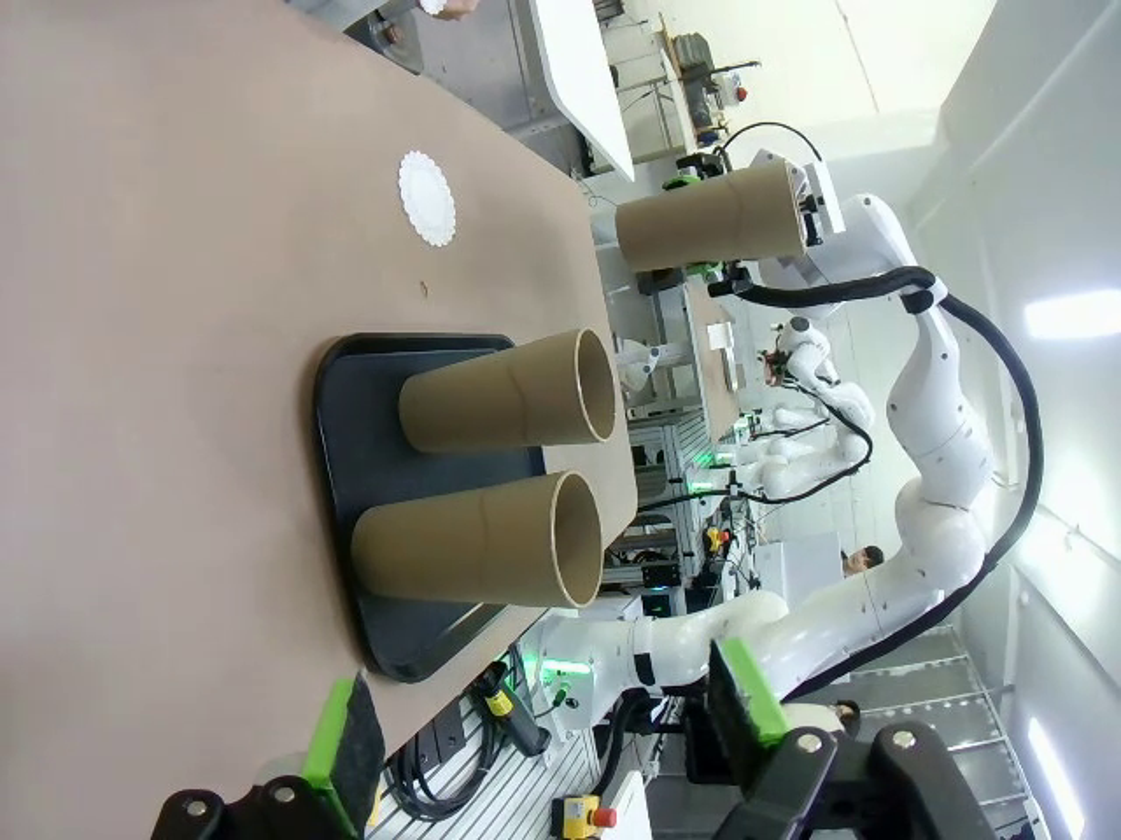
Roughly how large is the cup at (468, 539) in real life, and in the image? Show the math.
Real size ≈ 16.9 cm
Endpoints: (352, 539), (599, 539)
Apparent size = 599 - 352 = 247 px
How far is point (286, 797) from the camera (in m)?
0.09
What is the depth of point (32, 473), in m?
0.22
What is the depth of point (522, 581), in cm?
36.4
